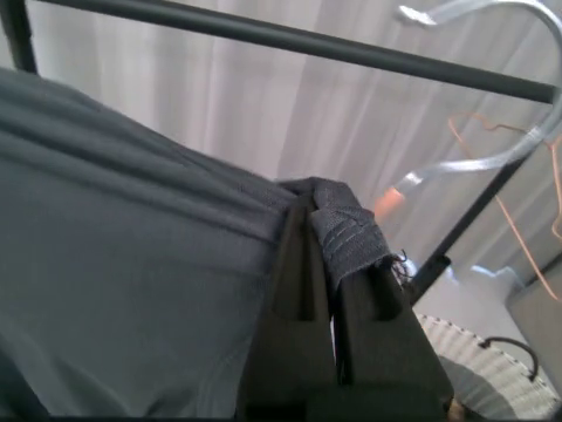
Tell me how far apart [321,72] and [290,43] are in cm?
68.2

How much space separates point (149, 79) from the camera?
1032 millimetres

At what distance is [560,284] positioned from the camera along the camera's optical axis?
152.4 cm

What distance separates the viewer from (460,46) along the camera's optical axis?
1.029 metres

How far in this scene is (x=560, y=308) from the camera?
151.5 cm

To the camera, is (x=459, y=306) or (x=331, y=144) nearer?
(x=331, y=144)

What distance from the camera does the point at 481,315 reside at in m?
1.685

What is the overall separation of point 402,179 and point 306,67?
1.855 ft

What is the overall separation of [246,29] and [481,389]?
45.78 inches

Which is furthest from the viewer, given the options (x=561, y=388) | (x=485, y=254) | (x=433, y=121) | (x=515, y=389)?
(x=485, y=254)

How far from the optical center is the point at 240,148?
1.228 metres

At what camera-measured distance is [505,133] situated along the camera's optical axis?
1257mm

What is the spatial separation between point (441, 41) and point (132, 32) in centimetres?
80.3

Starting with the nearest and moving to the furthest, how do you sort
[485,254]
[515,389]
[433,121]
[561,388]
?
[515,389], [433,121], [561,388], [485,254]

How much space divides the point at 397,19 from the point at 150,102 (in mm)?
702

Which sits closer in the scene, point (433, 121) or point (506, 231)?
point (433, 121)

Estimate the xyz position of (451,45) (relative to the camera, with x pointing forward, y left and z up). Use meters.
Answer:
(1.027, -0.466, 0.453)

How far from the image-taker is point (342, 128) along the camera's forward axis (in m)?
1.198

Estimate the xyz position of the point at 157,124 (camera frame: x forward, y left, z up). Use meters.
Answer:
(1.138, 0.365, 0.255)

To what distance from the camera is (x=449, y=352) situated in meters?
1.068

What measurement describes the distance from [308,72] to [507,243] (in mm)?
1279

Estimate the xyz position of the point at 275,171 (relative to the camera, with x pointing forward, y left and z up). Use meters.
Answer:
(1.299, 0.016, 0.132)

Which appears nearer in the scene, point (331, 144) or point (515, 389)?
point (515, 389)
